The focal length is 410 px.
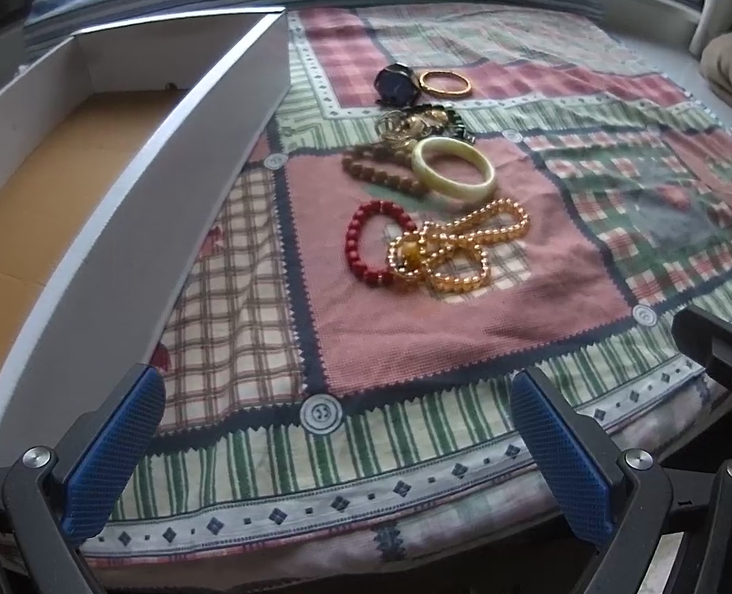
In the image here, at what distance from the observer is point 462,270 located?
0.289 m

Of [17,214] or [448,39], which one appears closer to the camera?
[17,214]

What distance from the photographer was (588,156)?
0.376 m

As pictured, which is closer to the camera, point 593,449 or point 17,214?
point 593,449

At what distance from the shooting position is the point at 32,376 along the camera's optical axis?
0.433 feet

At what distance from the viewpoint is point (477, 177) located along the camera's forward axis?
0.347m

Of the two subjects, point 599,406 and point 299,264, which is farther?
point 299,264

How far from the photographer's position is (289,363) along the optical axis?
0.762 feet

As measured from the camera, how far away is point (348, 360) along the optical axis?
0.239 meters

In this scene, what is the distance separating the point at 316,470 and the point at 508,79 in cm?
48.7

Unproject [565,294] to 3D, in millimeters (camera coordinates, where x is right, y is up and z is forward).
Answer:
(144, -1, 274)

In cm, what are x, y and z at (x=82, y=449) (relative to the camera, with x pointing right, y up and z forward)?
(-5.8, -3.4, 6.7)

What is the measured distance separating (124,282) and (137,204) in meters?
0.044

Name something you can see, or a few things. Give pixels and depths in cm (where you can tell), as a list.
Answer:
- pale jade bangle (454,167)
- thin gold bangle (445,82)
- patchwork cloth (406,332): 25.2 cm
- red bead bracelet (373,238)
- amber bead necklace (456,245)
- long white box (25,238): 28.6 cm

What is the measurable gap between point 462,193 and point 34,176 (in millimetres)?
448

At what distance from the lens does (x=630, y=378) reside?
236 millimetres

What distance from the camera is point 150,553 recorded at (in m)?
0.164

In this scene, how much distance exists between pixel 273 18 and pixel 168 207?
0.248m
